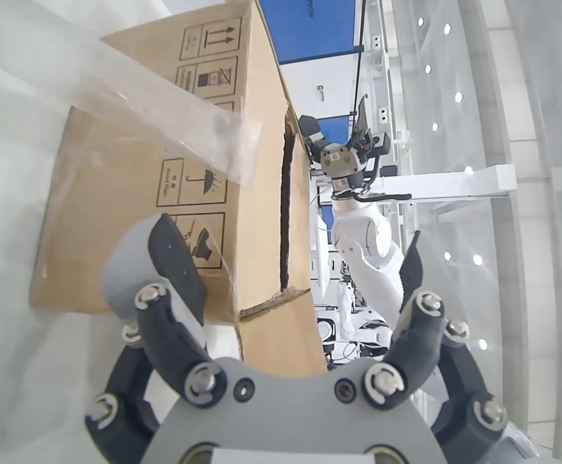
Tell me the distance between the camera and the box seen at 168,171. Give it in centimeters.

Its depth is about 16.0 centimetres.

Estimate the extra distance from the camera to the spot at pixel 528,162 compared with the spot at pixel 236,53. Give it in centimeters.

372.6 centimetres, approximately.

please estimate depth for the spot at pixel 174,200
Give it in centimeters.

Around 15.6 centimetres.

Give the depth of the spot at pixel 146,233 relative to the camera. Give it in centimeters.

Roughly 9.5 centimetres from the viewpoint.

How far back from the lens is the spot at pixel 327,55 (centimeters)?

275.6 centimetres or so.

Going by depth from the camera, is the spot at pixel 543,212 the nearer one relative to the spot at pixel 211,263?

No

